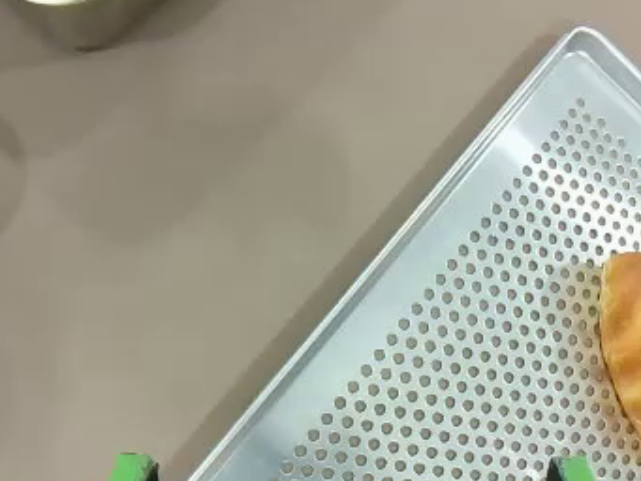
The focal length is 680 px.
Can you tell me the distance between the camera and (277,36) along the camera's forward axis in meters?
0.287

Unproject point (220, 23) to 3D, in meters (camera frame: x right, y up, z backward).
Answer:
(-0.044, 0.094, -0.284)

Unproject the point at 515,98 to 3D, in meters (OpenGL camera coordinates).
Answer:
(0.084, 0.062, -0.284)

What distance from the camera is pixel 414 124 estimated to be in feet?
0.946

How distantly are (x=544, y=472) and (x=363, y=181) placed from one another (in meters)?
0.145

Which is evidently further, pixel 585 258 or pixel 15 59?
pixel 585 258

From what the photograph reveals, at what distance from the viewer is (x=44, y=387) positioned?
0.802 ft

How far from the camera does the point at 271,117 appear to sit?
0.279 meters

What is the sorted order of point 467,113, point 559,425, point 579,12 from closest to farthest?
point 559,425 → point 467,113 → point 579,12

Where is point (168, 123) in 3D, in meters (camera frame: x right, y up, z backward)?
(-0.062, 0.048, -0.272)

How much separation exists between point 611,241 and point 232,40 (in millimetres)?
191

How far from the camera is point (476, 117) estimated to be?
0.294m

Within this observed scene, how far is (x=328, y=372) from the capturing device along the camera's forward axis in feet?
0.853

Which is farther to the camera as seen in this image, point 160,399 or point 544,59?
point 544,59

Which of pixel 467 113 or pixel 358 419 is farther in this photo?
pixel 467 113

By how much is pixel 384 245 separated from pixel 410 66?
8.3 cm

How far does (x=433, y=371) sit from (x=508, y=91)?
13.2 centimetres

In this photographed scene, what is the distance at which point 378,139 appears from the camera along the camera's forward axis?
285 millimetres

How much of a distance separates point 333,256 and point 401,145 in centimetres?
5.7

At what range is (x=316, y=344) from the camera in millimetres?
261

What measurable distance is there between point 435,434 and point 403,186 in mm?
103

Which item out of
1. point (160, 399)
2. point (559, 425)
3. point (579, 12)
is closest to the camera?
point (160, 399)

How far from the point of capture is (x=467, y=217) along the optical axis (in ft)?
0.926
